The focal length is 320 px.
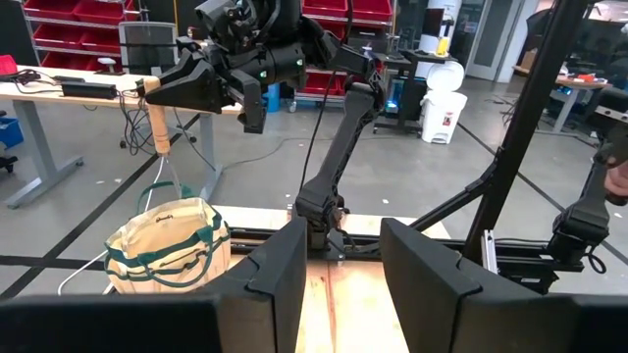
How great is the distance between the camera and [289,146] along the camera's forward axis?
11.243ft

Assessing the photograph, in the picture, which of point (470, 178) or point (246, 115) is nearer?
point (246, 115)

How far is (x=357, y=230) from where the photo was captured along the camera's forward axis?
2.701ft

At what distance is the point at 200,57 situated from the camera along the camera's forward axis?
385mm

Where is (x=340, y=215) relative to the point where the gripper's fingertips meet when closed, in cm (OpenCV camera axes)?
(4.5, 6.5, 63.7)

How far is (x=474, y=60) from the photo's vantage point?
5923 mm

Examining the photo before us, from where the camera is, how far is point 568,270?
0.751 metres

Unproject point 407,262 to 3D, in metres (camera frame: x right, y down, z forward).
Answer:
(0.023, 0.021, 0.081)

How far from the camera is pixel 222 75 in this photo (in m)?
0.366

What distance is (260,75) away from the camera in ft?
1.310

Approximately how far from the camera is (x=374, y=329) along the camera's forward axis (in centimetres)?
57.2

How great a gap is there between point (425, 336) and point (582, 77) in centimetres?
585.0

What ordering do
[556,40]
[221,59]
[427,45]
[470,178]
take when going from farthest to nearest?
[427,45]
[470,178]
[556,40]
[221,59]

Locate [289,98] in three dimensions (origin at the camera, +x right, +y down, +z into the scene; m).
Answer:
(-0.376, -1.145, 4.498)

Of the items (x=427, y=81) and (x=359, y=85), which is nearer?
(x=359, y=85)

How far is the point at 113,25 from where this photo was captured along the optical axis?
4116 millimetres

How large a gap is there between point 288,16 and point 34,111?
8.622 feet

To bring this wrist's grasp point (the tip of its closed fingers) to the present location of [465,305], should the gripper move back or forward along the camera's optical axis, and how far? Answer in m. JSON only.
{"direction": "back", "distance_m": 0.053}

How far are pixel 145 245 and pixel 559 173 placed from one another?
4.087 metres

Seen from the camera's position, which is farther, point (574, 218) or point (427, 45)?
point (427, 45)

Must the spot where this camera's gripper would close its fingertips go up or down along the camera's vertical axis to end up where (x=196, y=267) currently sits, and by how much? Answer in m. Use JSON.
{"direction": "down", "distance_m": 0.135}

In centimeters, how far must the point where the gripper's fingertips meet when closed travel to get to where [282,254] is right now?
3.7

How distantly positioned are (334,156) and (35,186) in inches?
103.25

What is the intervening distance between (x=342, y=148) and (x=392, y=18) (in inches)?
163.12

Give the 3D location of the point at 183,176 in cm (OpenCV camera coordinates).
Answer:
(-111.1, -2.8, 265.5)

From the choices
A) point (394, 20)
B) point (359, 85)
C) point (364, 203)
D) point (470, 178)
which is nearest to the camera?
point (359, 85)

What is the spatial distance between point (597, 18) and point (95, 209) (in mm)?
6616
